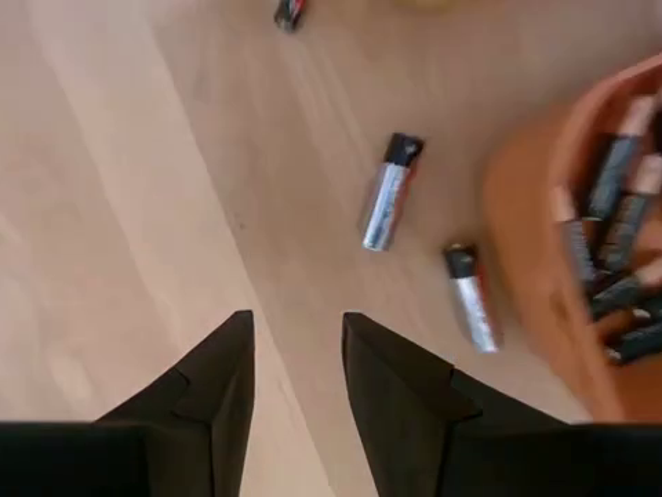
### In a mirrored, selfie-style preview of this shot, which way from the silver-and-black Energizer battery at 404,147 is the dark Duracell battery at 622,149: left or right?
left

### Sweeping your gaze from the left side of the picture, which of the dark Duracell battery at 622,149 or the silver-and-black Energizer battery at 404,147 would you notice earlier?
the silver-and-black Energizer battery

